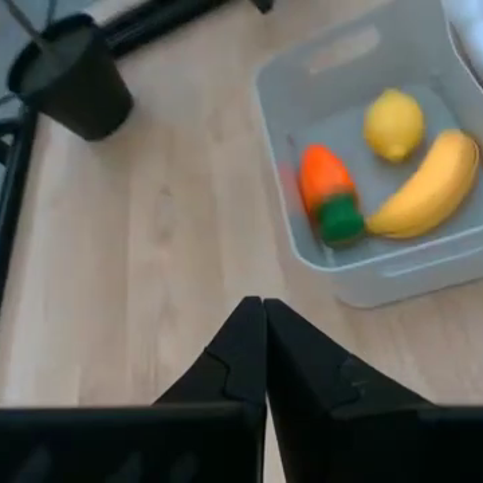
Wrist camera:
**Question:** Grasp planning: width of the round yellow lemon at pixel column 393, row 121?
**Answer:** 0.044 m

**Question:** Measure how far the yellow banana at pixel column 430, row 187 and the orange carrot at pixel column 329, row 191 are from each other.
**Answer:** 0.063 m

